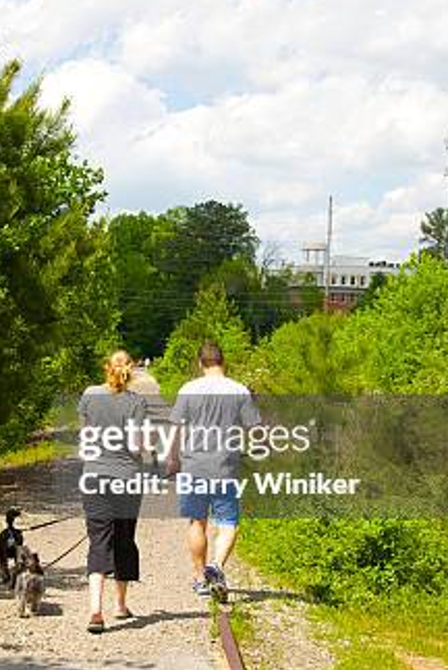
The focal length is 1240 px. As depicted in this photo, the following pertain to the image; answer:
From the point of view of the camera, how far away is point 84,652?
929cm

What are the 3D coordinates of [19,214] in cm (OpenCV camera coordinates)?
(-343, -201, 2051)

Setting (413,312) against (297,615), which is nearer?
(297,615)

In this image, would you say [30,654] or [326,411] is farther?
[326,411]

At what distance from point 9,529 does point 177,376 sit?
44450 mm

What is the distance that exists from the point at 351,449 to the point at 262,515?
2058mm

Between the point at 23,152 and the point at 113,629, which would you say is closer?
the point at 113,629

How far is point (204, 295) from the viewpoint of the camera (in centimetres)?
5916

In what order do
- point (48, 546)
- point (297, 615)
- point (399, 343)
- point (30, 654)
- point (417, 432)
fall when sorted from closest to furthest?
point (30, 654) < point (297, 615) < point (48, 546) < point (417, 432) < point (399, 343)

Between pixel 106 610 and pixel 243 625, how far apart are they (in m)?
1.26

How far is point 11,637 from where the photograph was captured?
32.0 ft

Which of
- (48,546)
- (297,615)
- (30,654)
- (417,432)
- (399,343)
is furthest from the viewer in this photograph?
(399,343)

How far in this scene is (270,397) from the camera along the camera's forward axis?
728 inches

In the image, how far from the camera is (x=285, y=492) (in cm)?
1583

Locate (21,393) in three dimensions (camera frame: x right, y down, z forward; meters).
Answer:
(-3.36, 0.96, 20.46)

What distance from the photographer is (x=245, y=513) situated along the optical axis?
1832 cm

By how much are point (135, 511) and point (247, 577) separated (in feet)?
13.6

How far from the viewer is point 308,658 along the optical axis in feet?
32.2

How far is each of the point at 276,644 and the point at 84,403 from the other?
2478mm

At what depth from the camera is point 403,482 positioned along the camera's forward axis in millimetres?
15715

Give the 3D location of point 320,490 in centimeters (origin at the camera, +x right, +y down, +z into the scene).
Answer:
(109, 176, 1433)

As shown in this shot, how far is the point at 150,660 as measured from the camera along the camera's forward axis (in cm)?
897

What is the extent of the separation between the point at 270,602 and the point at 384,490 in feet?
10.9
